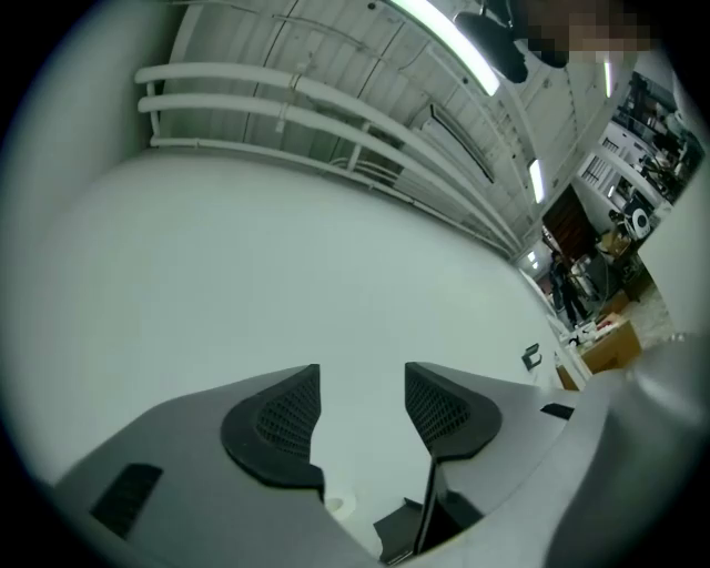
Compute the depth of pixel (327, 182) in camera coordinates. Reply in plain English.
From the viewpoint of this photo, pixel (327, 182) is 96.2 centimeters away.
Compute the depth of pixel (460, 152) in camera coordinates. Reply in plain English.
From the viewpoint of this photo, pixel (460, 152) is 110.0 centimeters away.
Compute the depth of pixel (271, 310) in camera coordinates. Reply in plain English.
From the viewpoint of this photo, pixel (271, 310) is 31.9 centimeters away.
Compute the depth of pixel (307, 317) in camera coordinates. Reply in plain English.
From the viewpoint of this photo, pixel (307, 317) is 34.8 centimeters away.
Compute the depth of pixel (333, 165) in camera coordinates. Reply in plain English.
From the viewpoint of this photo, pixel (333, 165) is 93.0 centimeters away.
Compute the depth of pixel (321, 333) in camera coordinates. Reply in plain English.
From the viewpoint of this photo, pixel (321, 333) is 34.0 centimeters away.
